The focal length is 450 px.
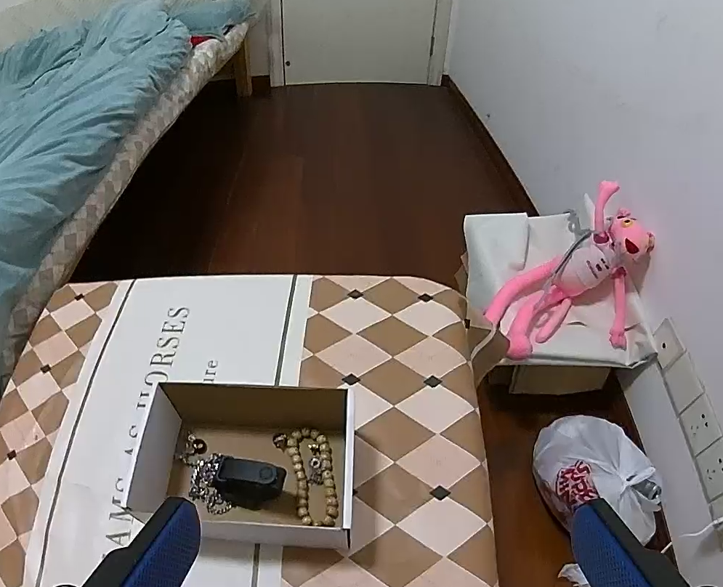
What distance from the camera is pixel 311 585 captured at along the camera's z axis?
30.5cm

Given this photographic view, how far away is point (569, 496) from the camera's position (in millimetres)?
628

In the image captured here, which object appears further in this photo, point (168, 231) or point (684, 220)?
point (168, 231)

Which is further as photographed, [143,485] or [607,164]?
[607,164]

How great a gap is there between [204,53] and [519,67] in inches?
42.36

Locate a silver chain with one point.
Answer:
(203,472)

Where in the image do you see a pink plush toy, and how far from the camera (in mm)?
(578,272), 844 mm

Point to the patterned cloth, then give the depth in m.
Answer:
[410,534], 0.337 m

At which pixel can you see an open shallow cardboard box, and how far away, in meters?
(149, 447), 0.333 meters

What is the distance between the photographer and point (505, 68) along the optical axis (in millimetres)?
1474

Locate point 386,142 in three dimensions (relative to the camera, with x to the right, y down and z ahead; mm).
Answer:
(96, -637, 1802)

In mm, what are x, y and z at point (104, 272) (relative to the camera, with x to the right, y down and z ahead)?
(-795, -98, 1238)

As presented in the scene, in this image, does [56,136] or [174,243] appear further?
[174,243]

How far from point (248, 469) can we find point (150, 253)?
1.152 meters

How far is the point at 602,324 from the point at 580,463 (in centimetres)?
31.1

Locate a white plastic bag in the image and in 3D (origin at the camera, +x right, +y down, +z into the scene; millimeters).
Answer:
(596,476), at (389, 289, 621)

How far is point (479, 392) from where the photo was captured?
94.2 centimetres

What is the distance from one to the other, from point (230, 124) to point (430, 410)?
1903 mm

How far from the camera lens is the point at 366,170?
1.619 meters

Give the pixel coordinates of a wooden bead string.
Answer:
(312, 483)

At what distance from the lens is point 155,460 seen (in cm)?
34.0

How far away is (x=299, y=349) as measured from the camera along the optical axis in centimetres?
47.5

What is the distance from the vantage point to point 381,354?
0.473 metres
